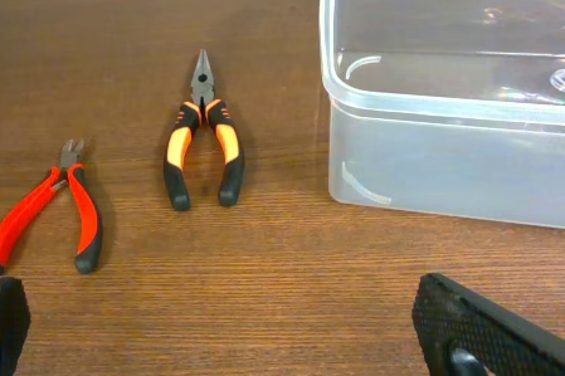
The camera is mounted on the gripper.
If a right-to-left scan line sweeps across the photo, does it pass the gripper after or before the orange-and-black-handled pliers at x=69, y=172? before
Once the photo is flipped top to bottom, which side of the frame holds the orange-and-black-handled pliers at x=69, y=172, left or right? left
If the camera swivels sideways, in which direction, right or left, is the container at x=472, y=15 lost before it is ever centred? left
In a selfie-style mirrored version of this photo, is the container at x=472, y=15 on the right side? no
